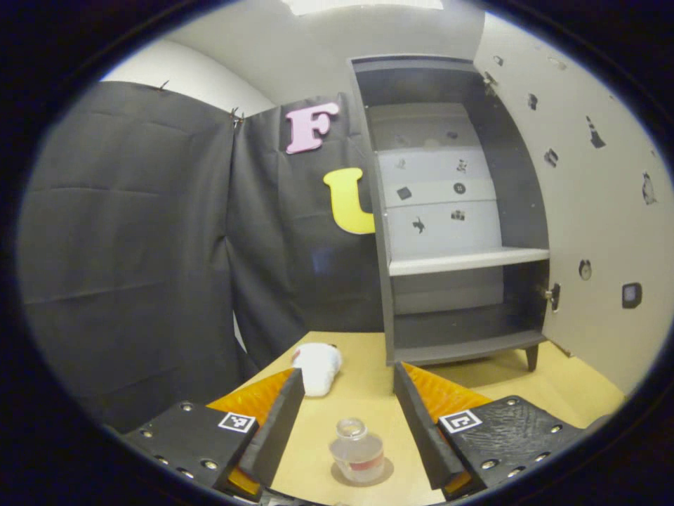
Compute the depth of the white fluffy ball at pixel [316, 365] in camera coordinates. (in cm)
Roughly 46.8 centimetres.
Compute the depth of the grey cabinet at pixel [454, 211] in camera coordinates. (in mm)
Roughly 618 millimetres.
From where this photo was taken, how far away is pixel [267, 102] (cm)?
Roughly 207.7 centimetres.
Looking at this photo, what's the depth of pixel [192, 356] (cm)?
Roughly 68.7 centimetres.
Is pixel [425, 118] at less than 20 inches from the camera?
No.
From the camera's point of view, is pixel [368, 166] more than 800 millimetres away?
No.
